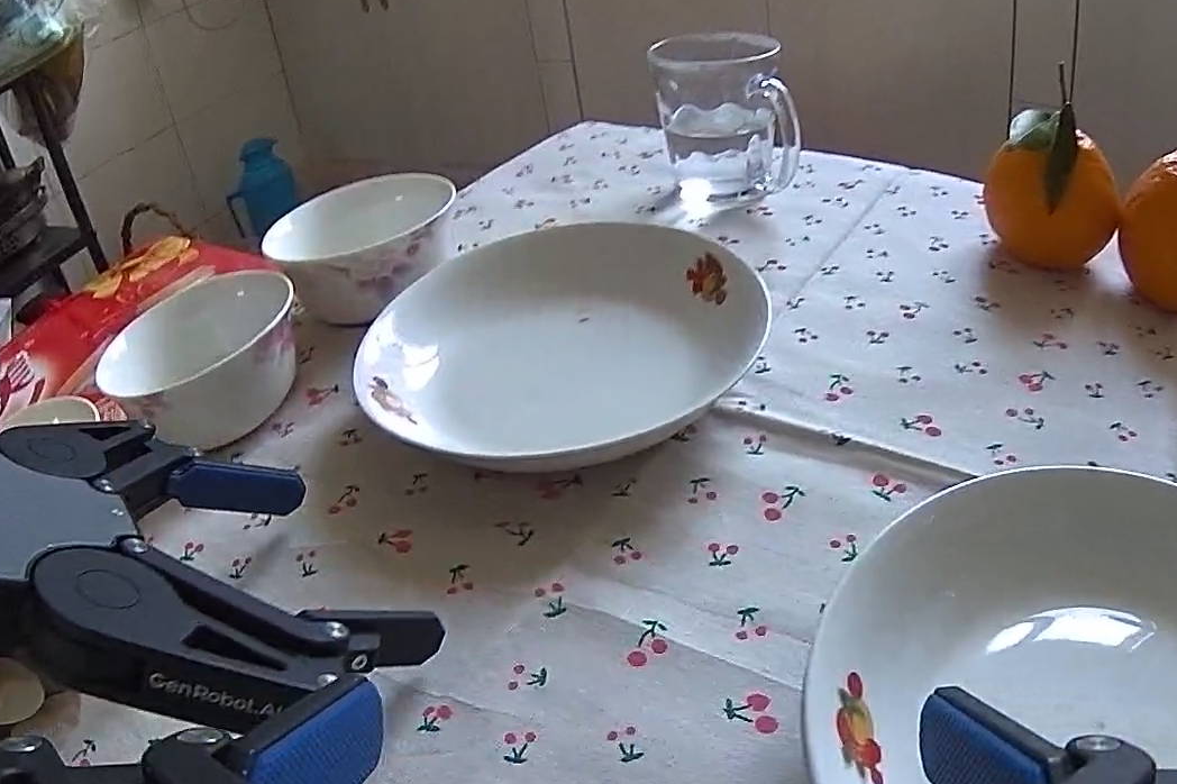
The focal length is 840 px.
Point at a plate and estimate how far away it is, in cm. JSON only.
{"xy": [573, 345], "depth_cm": 39.1}
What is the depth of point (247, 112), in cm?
159.3
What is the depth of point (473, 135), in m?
1.517
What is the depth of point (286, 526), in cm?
31.9
